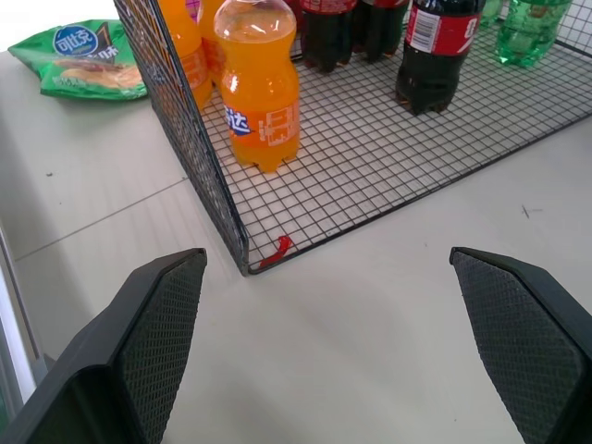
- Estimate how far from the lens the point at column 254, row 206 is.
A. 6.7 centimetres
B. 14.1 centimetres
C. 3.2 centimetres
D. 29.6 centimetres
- D. 29.6 centimetres
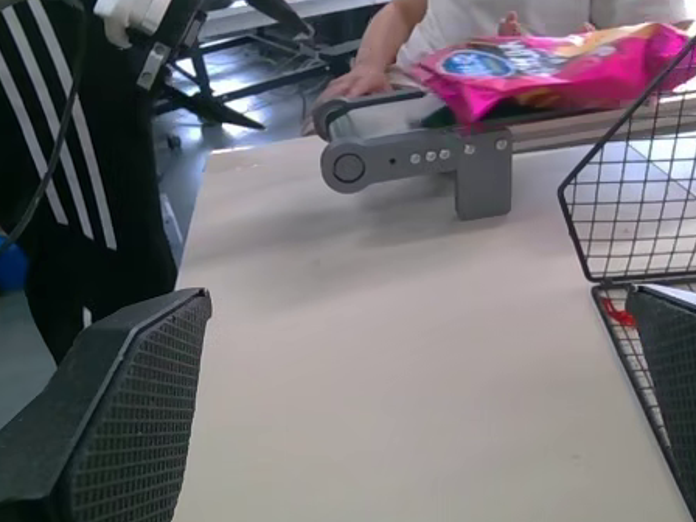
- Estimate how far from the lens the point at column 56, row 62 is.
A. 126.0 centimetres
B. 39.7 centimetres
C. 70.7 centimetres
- C. 70.7 centimetres
